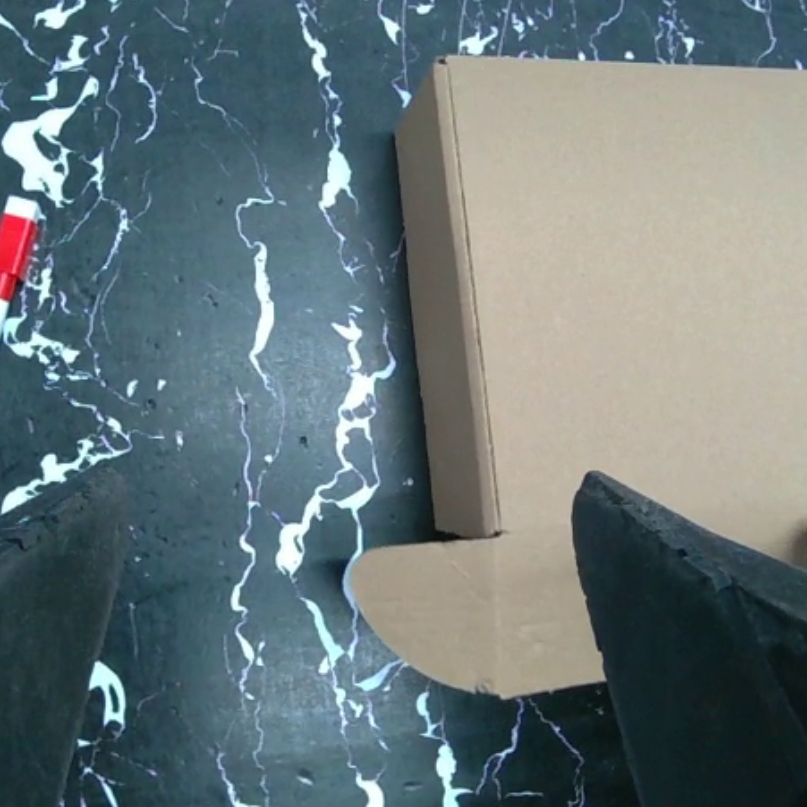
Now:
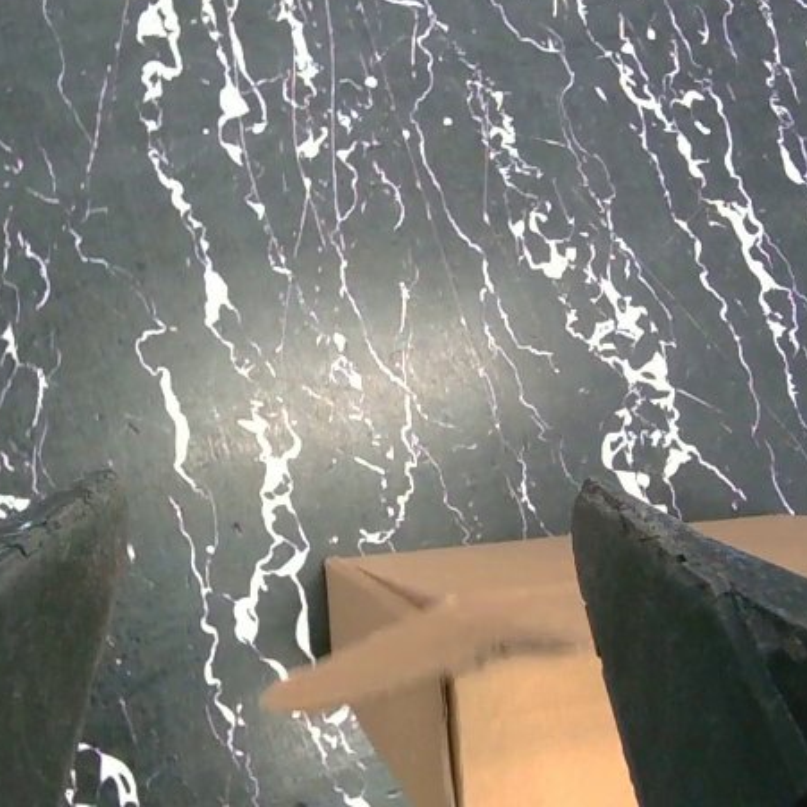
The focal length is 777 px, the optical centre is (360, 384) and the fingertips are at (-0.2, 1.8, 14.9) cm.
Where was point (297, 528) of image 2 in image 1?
[371, 459]
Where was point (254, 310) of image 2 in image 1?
[376, 205]
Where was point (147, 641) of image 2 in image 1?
[175, 544]
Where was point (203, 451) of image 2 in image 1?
[285, 347]
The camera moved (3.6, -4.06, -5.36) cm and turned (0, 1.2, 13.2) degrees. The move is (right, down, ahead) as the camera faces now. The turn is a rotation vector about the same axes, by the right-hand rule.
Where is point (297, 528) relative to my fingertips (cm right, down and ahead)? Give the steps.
Match in image 1: (371, 459)
Lens distortion: small
Corrected for the turn = (371, 459) rotated by (0, -1.2, -13.2) degrees = (372, 456)
Shift in x = 372 − 297 = 75 px
Pixels from centre = 372 − 360 = 12 px
Depth = (focal length × move right − pixels from centre × move ahead) ÷ shift = (777 × 3.6 − 12 × (-5.36)) ÷ 75 = (2797.2 − (-64.32)) ÷ 75 = 2861.52 ÷ 75 = 38.2 cm
Right of the camera = (x − centre x) × depth ÷ focal length = (297 − 360) × 38.2 ÷ 777 = -3.1 cm
Down from the camera = (y − centre y) × depth ÷ focal length = (528 − 384) × 38.2 ÷ 777 = 7.1 cm
From the fingertips = (right, down, depth) − fingertips = (-3.1, 7.1, 38.2) − (-0.2, 1.8, 14.9) = (-2.9, 5.3, 23.3) cm
If I closed now, would that point be between the fingertips? no
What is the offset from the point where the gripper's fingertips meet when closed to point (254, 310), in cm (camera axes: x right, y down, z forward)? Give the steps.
Match in image 1: (376, 205)
Lens distortion: small
Corrected for the turn = (376, 205) rotated by (0, -1.2, -13.2) degrees = (319, 208)
Shift in y = 208 − 310 = -102 px
Pixels from centre = 208 − 384 = -176 px
Depth = (focal length × move down − pixels from centre × move ahead) ÷ shift = (777 × (-4.06) − (-176) × (-5.36)) ÷ (-102) = (-3154.62 − 943.36) ÷ (-102) = -4097.98 ÷ (-102) = 40.2 cm
Right of the camera = (x − centre x) × depth ÷ focal length = (254 − 360) × 40.2 ÷ 777 = -5.5 cm
Down from the camera = (y − centre y) × depth ÷ focal length = (310 − 384) × 40.2 ÷ 777 = -3.8 cm
From the fingertips = (right, down, depth) − fingertips = (-5.5, -3.8, 40.2) − (-0.2, 1.8, 14.9) = (-5.3, -5.6, 25.3) cm
If I closed now, would that point be between the fingertips? no
